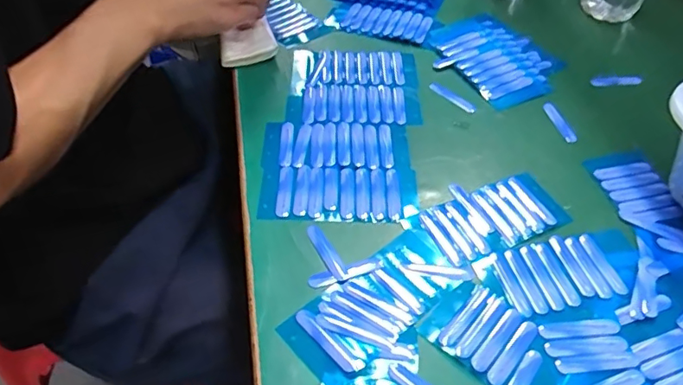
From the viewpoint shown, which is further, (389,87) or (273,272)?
(389,87)

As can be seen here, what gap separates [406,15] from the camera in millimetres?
569

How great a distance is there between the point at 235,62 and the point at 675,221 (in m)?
0.40

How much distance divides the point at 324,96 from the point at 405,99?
0.07 metres

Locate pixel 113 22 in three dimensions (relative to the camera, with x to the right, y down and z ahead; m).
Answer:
(-0.180, -0.134, 0.414)

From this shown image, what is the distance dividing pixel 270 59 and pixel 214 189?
0.15 meters

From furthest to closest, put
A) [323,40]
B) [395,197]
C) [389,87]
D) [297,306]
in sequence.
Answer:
[323,40] > [389,87] > [395,197] > [297,306]

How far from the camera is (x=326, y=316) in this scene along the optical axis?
1.065 ft

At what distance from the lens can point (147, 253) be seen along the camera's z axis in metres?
0.52

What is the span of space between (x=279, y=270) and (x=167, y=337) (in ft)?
0.76

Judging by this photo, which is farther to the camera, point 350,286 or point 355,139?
point 355,139

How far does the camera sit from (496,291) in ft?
1.12

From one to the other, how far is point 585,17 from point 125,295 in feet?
1.92

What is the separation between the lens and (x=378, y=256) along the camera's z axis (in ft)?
1.18

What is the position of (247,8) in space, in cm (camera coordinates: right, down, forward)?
(-8.7, -17.0, 48.2)

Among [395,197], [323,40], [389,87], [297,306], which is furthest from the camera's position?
[323,40]

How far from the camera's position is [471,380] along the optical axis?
302 millimetres

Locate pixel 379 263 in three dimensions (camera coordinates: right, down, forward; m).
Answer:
(0.027, 0.049, 0.355)

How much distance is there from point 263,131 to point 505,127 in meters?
0.21

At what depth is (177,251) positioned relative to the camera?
0.53m

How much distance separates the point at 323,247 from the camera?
363 mm

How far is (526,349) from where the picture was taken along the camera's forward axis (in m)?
0.32

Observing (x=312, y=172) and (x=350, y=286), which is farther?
(x=312, y=172)
